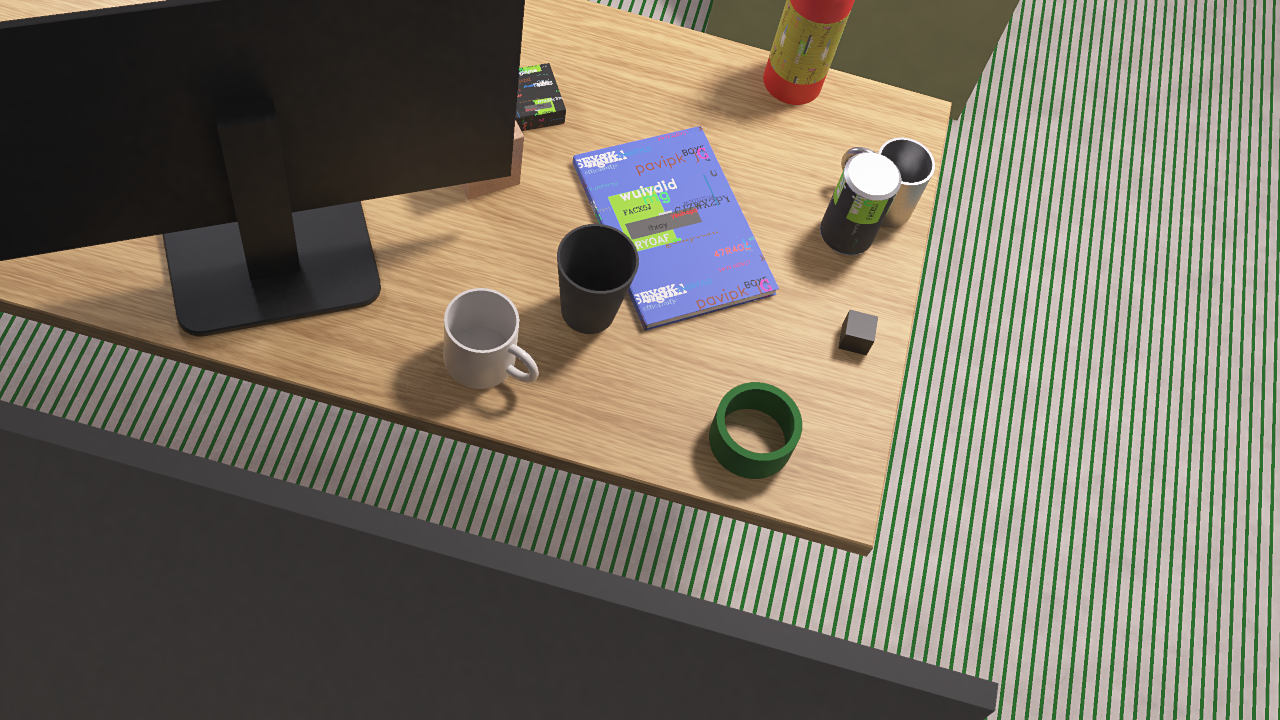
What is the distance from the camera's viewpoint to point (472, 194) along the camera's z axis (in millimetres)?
1645

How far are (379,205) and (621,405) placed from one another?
37.0 centimetres

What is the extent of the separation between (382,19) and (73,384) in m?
1.429

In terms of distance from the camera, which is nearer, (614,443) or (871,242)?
(614,443)

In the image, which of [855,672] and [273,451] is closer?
[855,672]

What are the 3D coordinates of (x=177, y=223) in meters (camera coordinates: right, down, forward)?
(-0.480, -0.142, 1.470)

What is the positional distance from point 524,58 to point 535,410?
48.8 centimetres

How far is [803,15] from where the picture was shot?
1.650 meters

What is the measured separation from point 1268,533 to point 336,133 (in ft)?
6.478

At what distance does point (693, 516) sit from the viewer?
248.9cm

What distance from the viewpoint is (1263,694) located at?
2.467 meters

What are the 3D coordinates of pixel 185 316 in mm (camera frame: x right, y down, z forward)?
(-488, -47, 1522)

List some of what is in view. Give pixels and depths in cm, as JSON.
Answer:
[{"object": "book", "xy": [676, 226], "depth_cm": 165.4}]

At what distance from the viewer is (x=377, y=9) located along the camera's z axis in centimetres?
127.9

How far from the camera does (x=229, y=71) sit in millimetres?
1294

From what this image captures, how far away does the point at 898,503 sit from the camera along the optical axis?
8.375 ft

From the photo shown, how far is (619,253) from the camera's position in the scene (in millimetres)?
1546

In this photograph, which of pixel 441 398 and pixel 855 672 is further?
pixel 441 398
